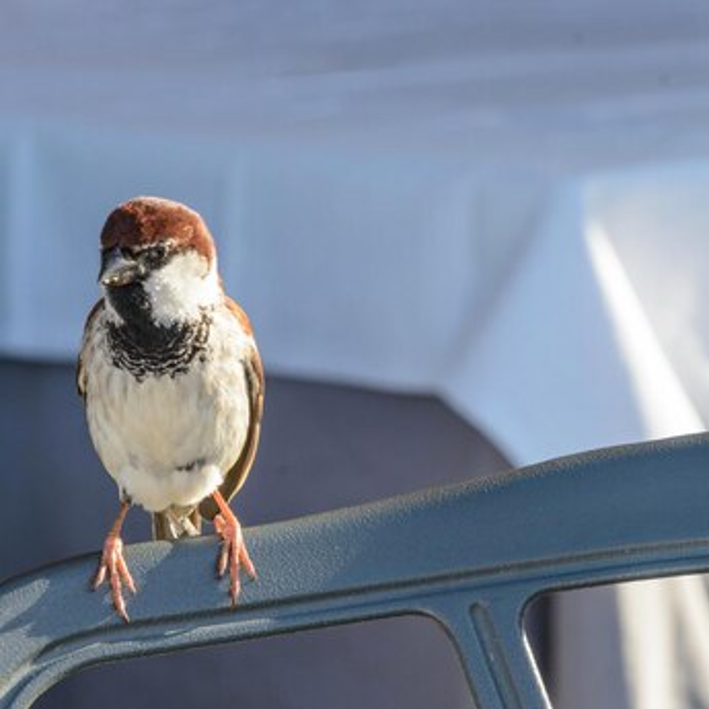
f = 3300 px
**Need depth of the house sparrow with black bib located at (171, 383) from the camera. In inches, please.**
approximately 36.4 in

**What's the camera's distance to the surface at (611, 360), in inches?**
approximately 46.0 in

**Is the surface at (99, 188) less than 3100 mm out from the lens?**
yes

